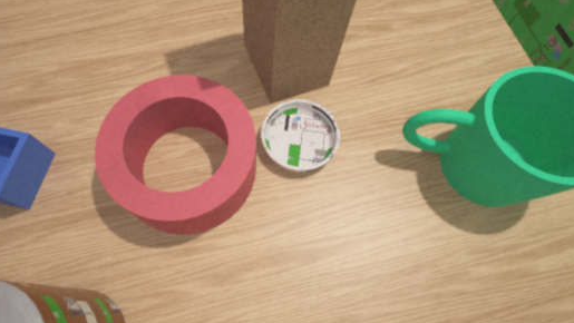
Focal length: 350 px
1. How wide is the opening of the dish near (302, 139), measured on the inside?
around 0.061 m
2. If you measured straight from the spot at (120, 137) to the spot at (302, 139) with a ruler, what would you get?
around 0.147 m
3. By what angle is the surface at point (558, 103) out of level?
around 86 degrees
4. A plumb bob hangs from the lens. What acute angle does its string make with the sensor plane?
around 67 degrees
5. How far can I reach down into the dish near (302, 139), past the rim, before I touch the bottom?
around 0.013 m
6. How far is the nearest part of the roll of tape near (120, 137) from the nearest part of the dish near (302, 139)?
around 0.007 m
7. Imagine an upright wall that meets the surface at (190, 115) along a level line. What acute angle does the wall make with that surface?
around 0 degrees
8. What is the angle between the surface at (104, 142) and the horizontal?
around 0 degrees
